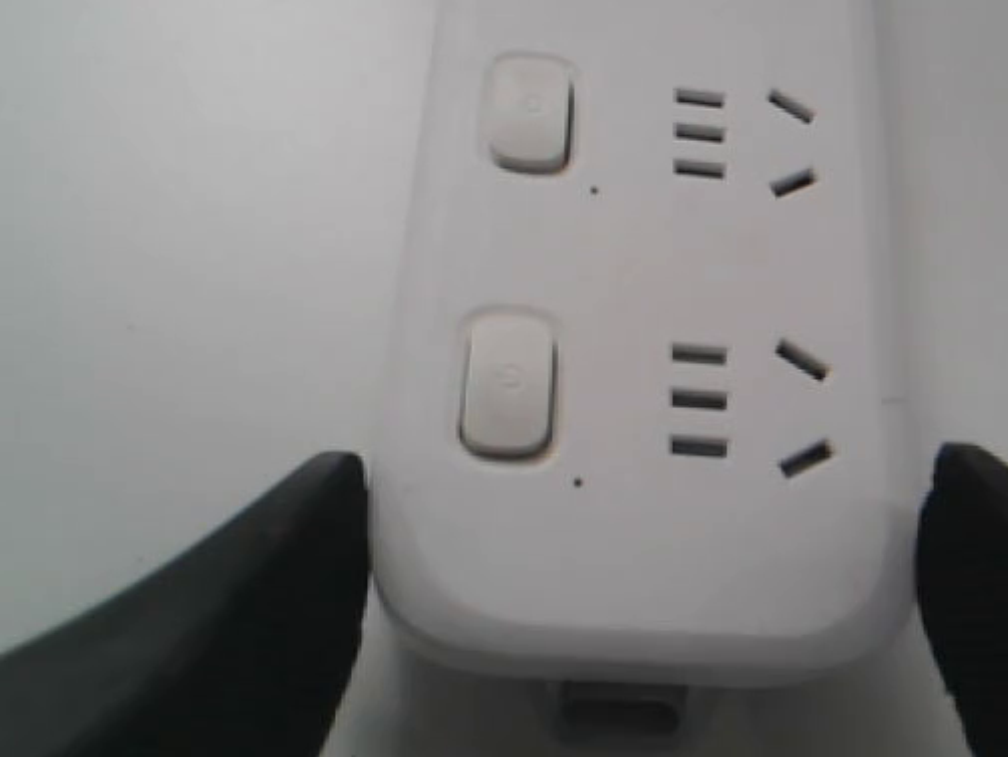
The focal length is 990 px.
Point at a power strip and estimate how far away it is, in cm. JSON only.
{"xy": [633, 484], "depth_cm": 11.7}
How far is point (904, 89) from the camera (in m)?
0.200
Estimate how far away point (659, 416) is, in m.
0.121
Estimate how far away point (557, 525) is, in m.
0.114
